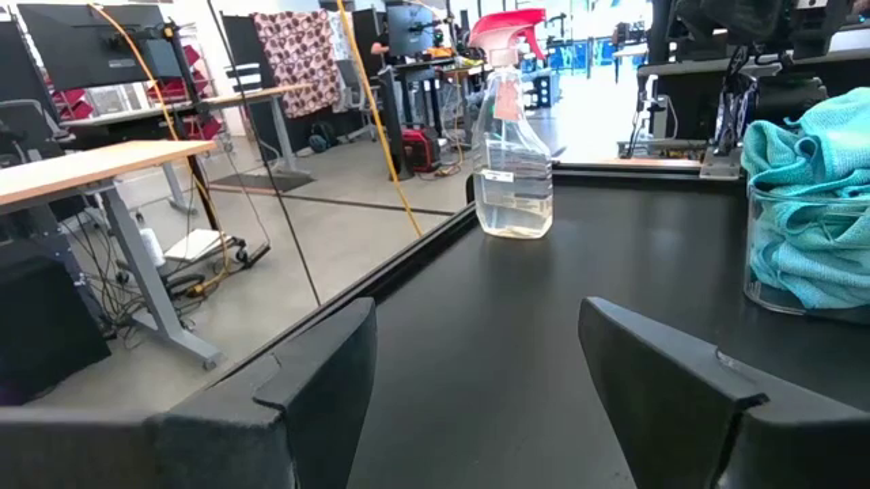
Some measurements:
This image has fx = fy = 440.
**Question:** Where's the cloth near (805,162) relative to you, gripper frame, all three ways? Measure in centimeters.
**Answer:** Travel 28.8 centimeters to the right, 0.1 centimeters up and 26.2 centimeters forward.

